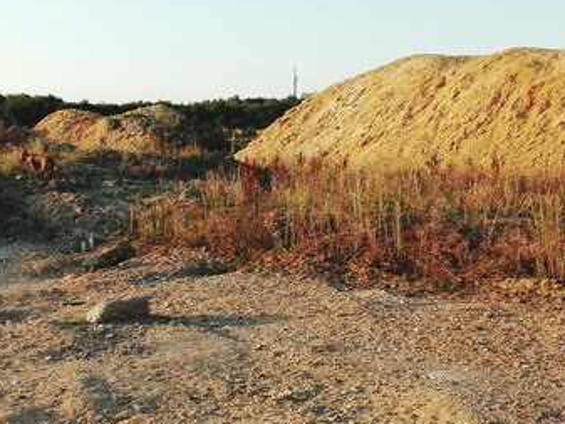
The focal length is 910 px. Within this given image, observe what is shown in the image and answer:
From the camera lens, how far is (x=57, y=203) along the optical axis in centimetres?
1307

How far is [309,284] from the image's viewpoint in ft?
27.6

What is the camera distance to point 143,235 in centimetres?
1074

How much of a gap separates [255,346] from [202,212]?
4.66 meters

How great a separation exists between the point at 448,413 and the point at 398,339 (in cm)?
160

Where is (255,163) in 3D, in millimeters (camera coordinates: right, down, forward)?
(-518, -939, 17536)

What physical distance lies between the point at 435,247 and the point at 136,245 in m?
3.61

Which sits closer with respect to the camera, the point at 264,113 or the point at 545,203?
the point at 545,203

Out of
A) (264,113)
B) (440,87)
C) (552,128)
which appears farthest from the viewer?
(264,113)

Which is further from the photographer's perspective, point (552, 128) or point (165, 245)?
point (552, 128)

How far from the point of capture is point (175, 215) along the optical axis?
10.8 meters

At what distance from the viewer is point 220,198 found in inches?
449

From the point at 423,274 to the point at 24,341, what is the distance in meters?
3.76

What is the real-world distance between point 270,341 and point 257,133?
2329 cm

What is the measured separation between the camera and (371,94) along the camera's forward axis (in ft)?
78.0

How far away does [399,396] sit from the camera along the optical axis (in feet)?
17.3

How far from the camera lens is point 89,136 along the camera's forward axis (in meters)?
24.6

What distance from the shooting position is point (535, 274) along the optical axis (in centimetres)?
818

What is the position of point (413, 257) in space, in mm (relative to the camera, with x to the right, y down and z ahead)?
(1261, 437, 8761)

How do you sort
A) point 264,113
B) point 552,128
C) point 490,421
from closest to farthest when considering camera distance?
point 490,421 < point 552,128 < point 264,113

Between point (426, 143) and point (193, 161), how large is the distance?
523cm

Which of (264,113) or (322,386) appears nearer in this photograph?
(322,386)

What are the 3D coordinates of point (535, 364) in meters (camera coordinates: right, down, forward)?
(1.65, 1.00, 5.93)
